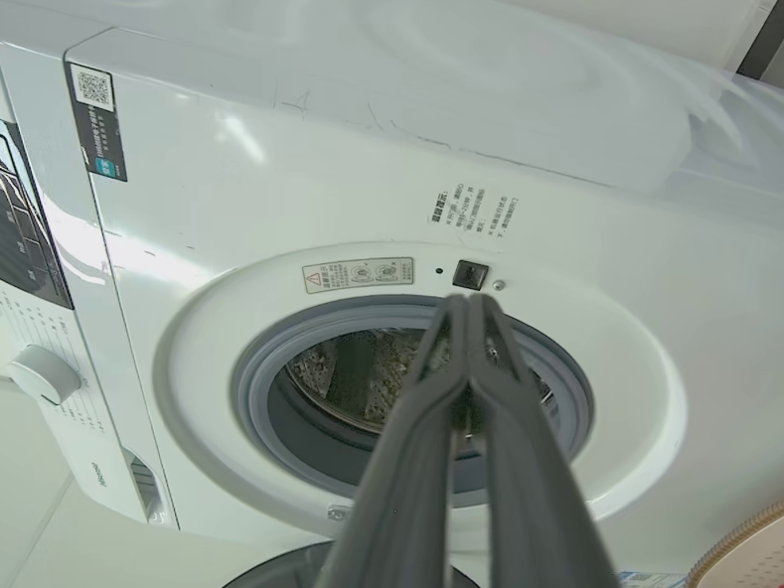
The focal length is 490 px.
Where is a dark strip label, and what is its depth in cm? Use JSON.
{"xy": [96, 122], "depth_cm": 27.0}
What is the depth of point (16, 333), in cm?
40.5
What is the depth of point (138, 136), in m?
0.27
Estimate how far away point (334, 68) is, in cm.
31.8
